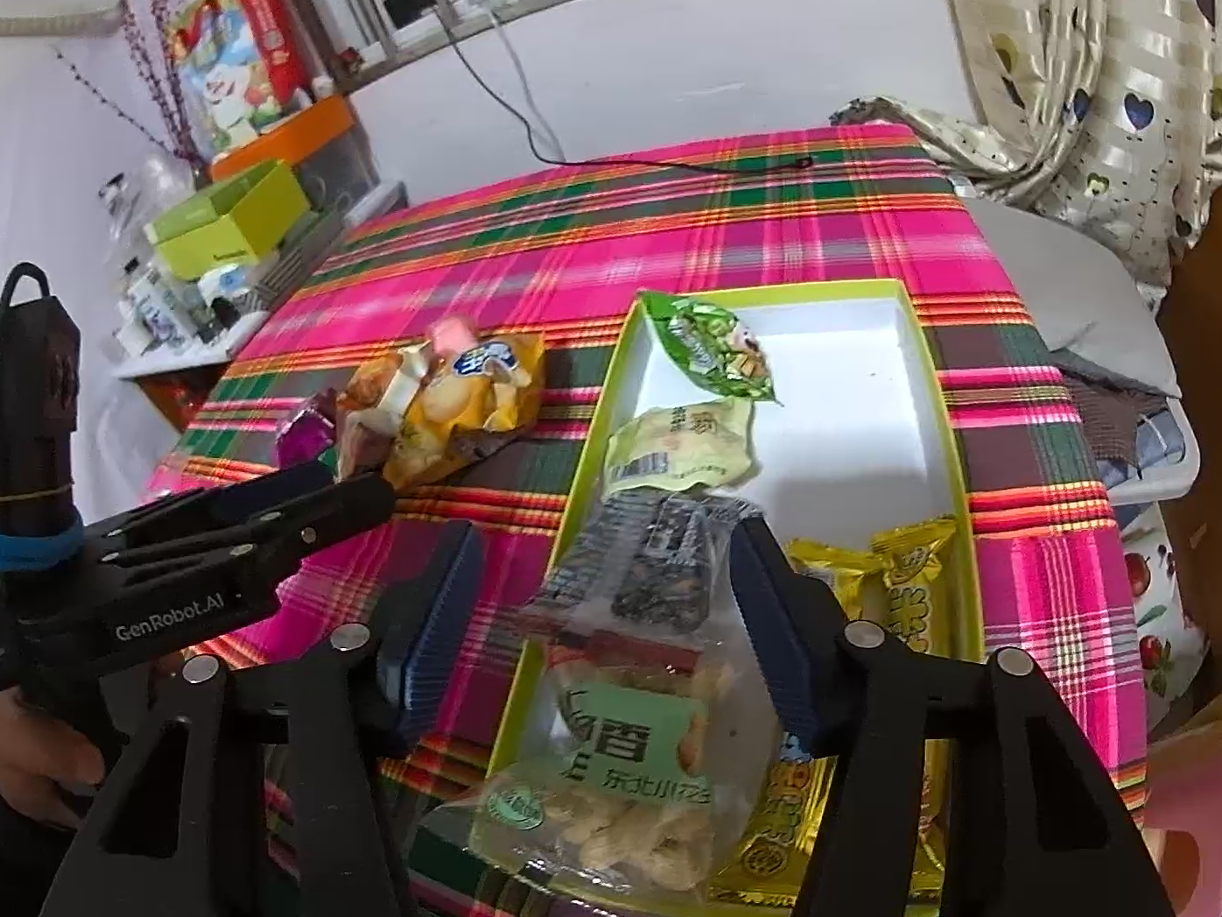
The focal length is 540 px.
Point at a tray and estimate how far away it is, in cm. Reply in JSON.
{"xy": [855, 455], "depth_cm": 22.5}
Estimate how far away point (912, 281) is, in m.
0.30
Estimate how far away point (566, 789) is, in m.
0.12
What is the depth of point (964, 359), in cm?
24.2
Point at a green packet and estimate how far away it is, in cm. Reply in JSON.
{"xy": [704, 336], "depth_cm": 24.7}
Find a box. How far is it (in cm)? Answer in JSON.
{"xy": [242, 222], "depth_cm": 61.1}
